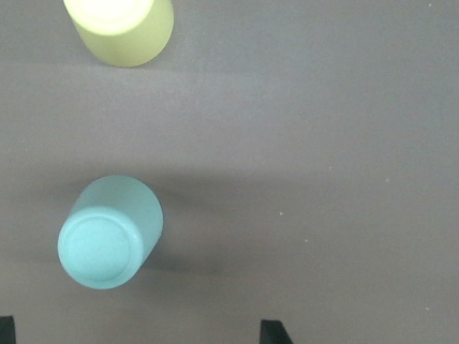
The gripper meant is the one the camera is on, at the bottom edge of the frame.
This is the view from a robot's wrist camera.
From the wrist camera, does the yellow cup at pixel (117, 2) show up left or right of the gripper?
left
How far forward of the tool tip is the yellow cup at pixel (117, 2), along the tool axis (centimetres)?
10.3 cm
